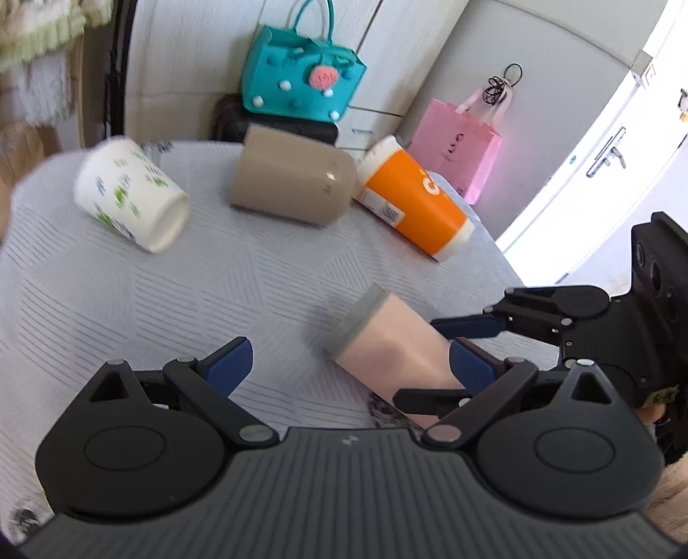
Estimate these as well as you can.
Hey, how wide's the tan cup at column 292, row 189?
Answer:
7.4 cm.
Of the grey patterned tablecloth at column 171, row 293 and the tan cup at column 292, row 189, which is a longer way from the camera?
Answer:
The tan cup.
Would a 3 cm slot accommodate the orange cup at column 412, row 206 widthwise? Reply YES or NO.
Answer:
NO.
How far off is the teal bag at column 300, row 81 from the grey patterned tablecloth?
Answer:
68.8 cm.
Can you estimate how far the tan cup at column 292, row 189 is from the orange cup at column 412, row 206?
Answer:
12.8 cm.
